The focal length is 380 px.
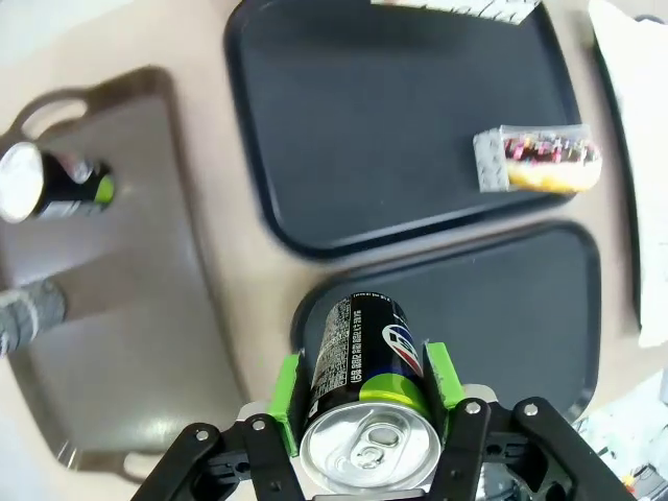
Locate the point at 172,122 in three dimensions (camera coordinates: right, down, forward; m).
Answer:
(-0.147, -0.121, 0.308)

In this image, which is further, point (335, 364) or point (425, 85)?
point (425, 85)

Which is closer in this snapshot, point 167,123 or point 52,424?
point 167,123

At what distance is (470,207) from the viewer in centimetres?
34.1

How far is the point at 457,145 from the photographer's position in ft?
1.085

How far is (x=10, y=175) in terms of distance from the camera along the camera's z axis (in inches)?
7.48

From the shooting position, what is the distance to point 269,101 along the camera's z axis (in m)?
0.313

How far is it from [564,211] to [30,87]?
0.597m

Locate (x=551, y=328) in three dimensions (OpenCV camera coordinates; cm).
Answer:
(24.2, 8.1, 36.8)

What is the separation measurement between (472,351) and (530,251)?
11.9 centimetres

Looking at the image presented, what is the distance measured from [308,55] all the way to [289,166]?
0.105 m

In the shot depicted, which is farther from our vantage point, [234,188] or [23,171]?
[234,188]

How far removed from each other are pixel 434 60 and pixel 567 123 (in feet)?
0.531

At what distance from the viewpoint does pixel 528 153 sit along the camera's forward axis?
10.37 inches

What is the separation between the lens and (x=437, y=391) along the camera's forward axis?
11.3 cm

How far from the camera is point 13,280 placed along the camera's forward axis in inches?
12.27

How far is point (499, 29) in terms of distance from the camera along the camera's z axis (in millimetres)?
315

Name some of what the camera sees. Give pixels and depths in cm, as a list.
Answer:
- can (360, 346): 13.7 cm
